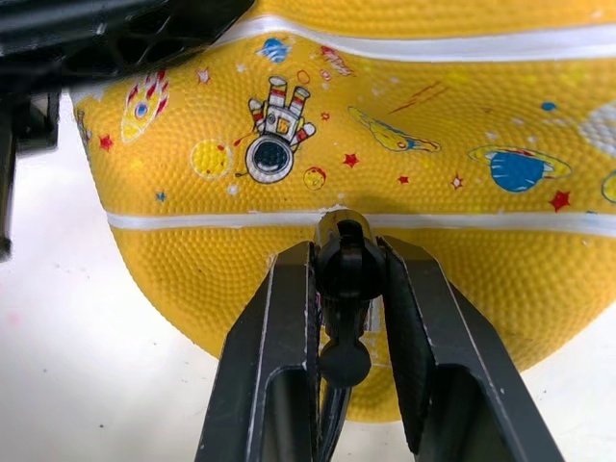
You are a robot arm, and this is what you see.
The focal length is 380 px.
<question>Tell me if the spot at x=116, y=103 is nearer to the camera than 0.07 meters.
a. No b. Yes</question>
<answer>a</answer>
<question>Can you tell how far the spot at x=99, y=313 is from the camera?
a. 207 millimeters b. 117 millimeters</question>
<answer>a</answer>
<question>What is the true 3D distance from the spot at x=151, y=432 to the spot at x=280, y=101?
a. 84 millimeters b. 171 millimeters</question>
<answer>b</answer>
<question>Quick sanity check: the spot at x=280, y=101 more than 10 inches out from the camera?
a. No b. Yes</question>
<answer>a</answer>
